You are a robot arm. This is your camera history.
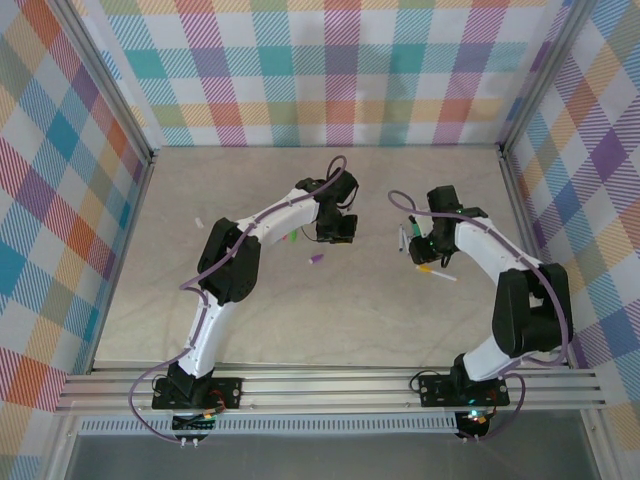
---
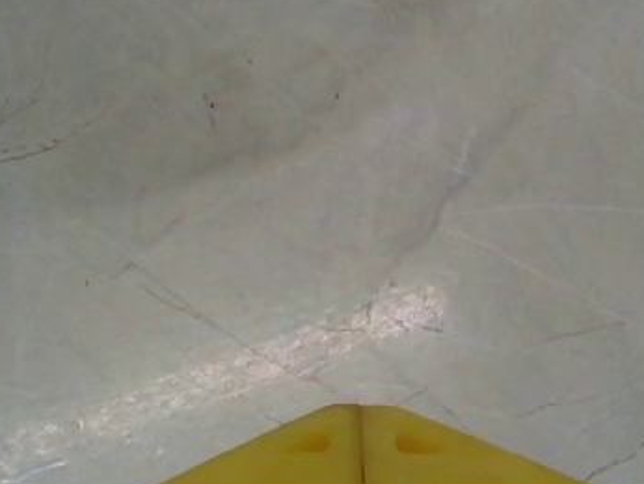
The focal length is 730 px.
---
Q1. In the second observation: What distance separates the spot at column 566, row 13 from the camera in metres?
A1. 0.129 m

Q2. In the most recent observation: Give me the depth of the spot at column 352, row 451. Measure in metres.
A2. 0.079 m

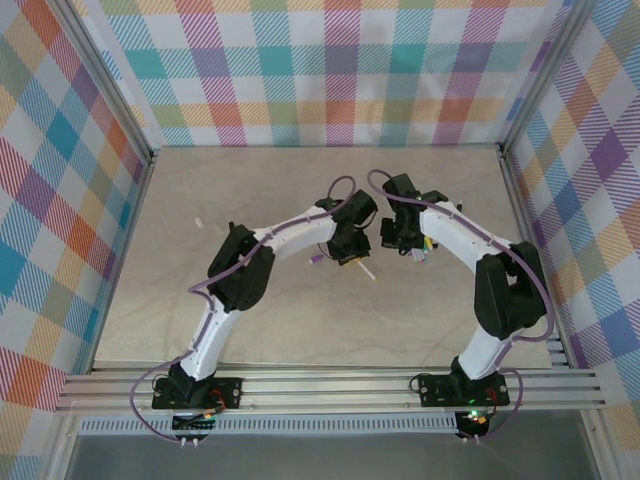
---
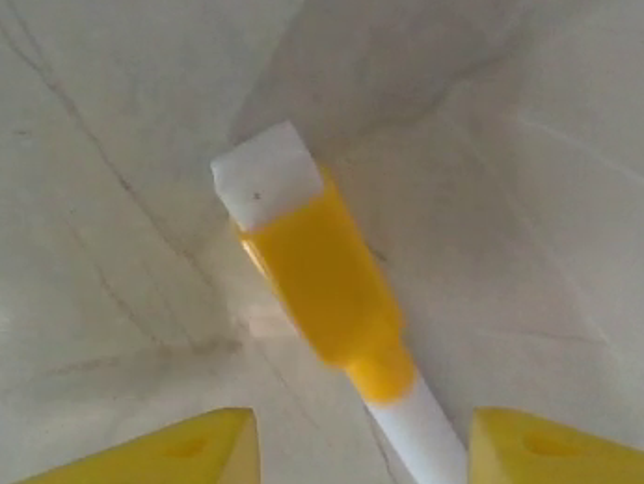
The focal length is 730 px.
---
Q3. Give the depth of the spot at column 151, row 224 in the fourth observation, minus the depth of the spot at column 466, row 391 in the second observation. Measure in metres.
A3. -0.063 m

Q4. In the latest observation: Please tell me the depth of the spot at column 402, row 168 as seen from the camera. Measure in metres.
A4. 0.097 m

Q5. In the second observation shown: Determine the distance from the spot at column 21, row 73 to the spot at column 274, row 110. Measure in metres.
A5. 0.039 m

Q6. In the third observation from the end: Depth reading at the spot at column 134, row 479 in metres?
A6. 0.140 m

